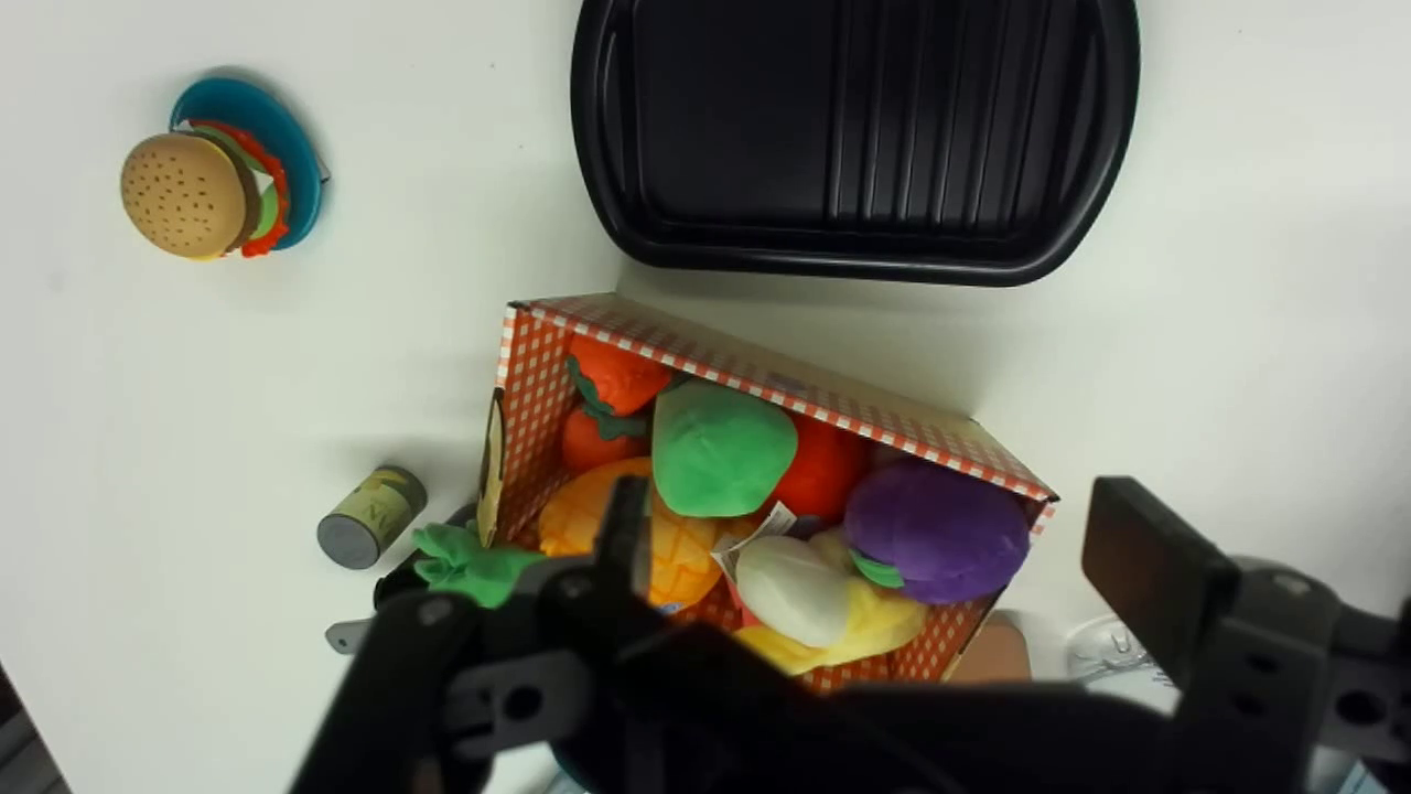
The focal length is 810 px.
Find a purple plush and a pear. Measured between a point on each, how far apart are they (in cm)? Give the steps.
Purple plush: pixel (937, 533), depth: about 36.1 cm
Pear: pixel (721, 451), depth: about 35.5 cm
Offset in the image plane: about 10.3 cm
Depth offset = 36.1 - 35.5 = 0.6 cm
Total distance = sqrt(offset in the image plane^2 + depth offset^2) = sqrt(10.3^2 + 0.6^2) = 10.3 cm
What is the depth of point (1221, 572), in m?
0.121
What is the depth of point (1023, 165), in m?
0.393
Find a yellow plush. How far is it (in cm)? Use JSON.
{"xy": [838, 633], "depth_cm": 38.6}
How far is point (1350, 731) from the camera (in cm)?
11.4
